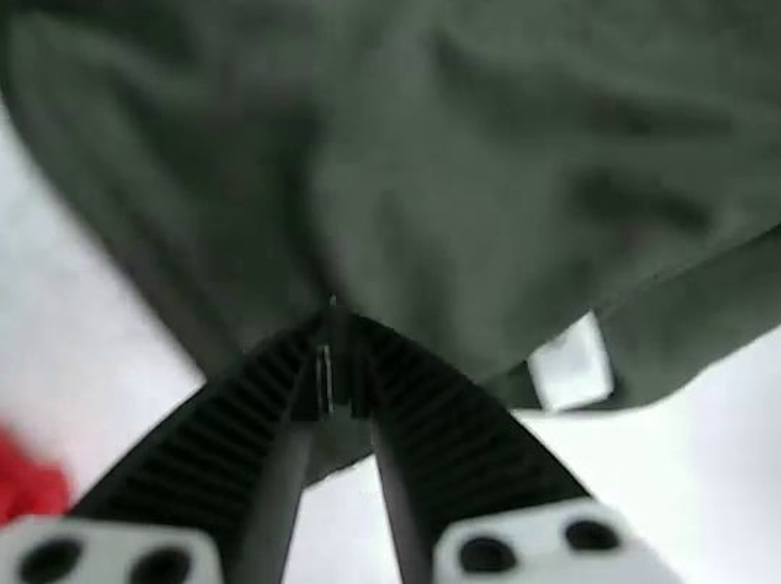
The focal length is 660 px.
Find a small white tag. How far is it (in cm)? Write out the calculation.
Pixel: (572, 372)
Edges: (533, 377), (606, 353)
Apparent size = √((606 - 533)² + (377 - 353)²) = 77 px
Physical size ≈ 1.8 cm
Depth = focal length · physical size / apparent size = 660 · 1.8 / 77 = 15.4 cm
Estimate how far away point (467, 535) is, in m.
0.074
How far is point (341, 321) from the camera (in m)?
0.124
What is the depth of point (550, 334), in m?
0.161
